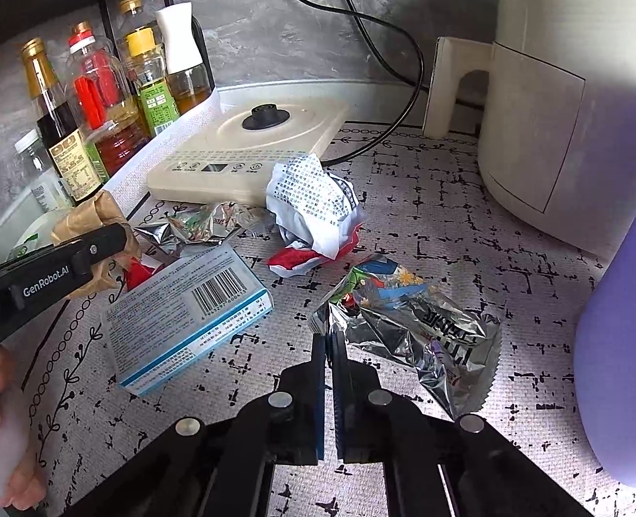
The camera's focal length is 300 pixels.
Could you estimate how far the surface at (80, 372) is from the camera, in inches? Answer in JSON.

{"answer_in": 6.0}

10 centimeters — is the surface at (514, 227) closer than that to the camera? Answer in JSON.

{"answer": false}

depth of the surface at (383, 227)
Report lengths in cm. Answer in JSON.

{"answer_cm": 22.1}

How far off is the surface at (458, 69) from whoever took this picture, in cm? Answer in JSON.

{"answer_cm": 21.0}

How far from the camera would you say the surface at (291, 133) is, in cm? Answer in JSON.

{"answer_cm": 28.7}

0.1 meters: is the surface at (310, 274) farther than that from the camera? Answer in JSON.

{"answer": true}

